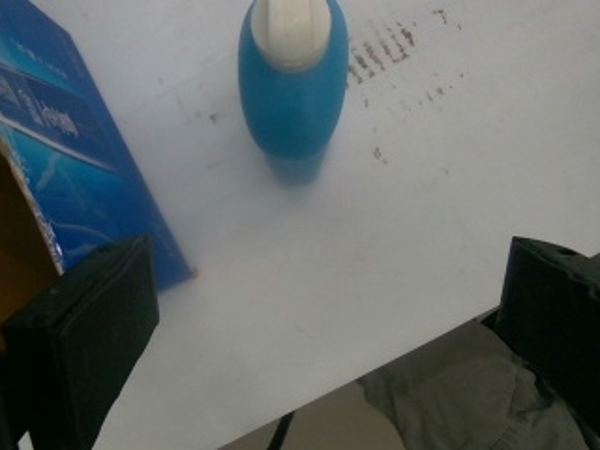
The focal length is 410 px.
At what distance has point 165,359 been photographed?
35.2cm

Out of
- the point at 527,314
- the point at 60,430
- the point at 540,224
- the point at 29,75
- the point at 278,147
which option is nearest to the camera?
the point at 60,430

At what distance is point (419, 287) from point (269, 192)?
0.499 feet

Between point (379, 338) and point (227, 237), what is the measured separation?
15.7 cm

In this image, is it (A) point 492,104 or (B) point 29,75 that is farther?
(A) point 492,104

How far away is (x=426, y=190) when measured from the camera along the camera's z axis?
1.151ft

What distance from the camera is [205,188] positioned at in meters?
0.35

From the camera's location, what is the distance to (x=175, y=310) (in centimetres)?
35.2

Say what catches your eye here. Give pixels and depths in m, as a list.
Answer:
- open blue box (55, 139): 0.231 m
- bottle (293, 89): 0.176 m

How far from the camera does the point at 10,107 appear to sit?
0.664 ft

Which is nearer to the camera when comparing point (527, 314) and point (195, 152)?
point (527, 314)

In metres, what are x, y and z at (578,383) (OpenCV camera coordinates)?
(0.050, 0.028, 0.074)

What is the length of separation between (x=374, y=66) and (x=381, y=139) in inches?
2.49

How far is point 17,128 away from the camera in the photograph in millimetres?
199

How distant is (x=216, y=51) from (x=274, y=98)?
0.21m

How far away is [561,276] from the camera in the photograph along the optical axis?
77 millimetres

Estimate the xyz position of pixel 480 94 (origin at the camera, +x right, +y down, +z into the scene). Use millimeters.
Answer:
(153, -111, 350)

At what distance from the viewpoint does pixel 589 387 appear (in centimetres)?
7.2
